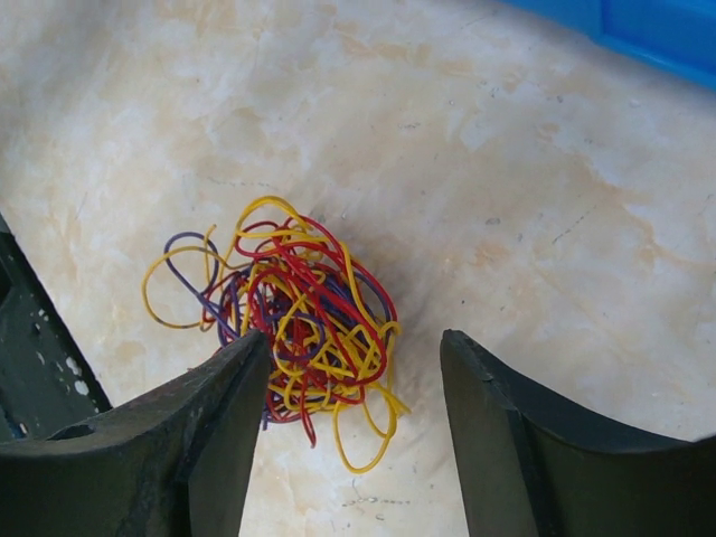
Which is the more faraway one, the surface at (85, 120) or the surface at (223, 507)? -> the surface at (85, 120)
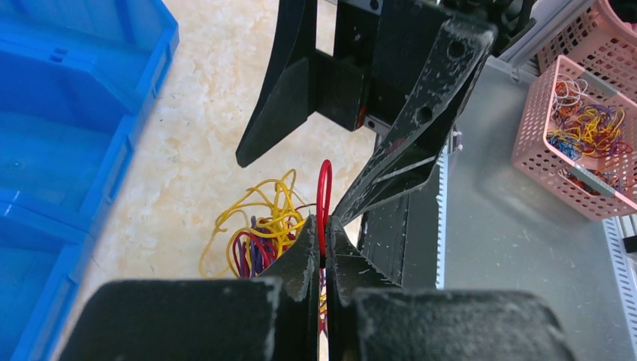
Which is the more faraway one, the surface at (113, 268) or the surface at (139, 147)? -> the surface at (139, 147)
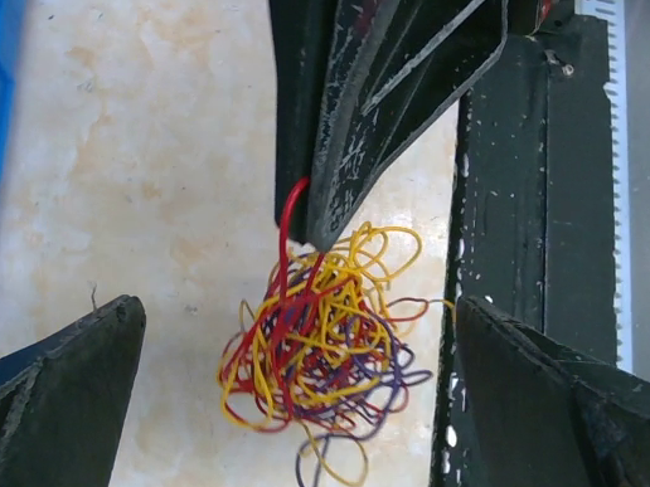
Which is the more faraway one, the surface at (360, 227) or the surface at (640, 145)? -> the surface at (640, 145)
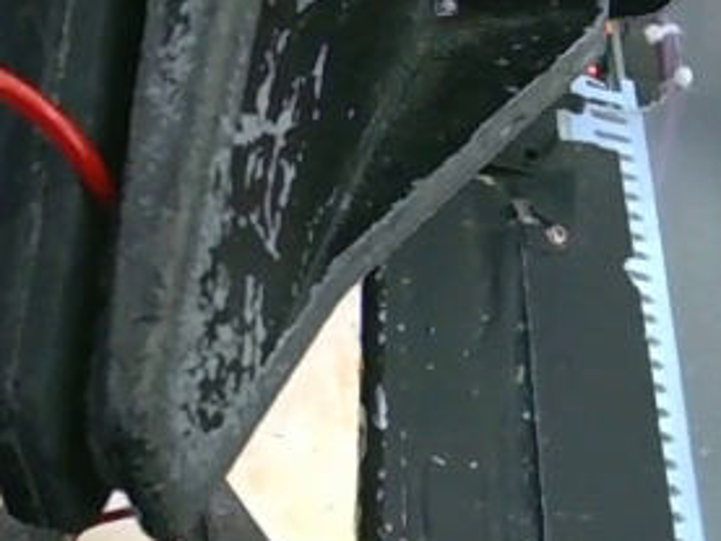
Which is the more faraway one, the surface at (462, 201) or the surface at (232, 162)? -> the surface at (462, 201)
